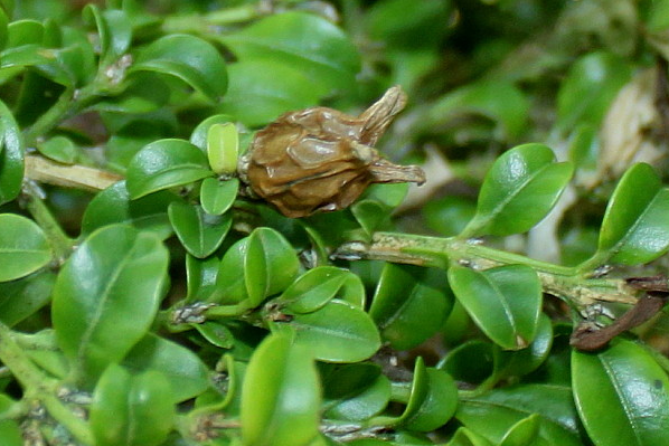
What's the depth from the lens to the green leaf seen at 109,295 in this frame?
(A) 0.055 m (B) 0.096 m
B
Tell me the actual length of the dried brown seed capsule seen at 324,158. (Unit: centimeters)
1.3 cm
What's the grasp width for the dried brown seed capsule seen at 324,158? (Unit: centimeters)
0.8 cm
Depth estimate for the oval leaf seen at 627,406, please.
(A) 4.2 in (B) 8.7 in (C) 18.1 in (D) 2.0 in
A
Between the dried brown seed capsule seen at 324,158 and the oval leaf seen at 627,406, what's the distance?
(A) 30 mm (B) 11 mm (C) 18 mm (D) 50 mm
A
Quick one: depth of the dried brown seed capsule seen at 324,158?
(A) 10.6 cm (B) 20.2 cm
A
